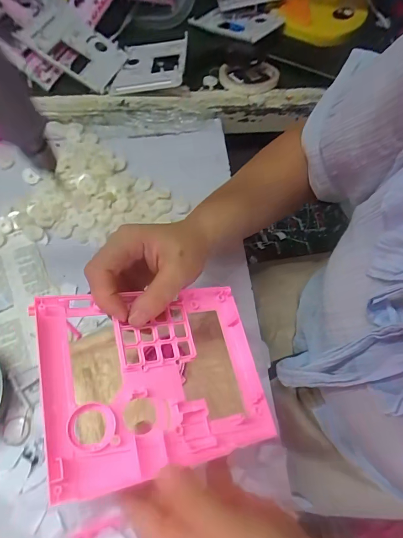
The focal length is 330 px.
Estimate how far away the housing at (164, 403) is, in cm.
24.8
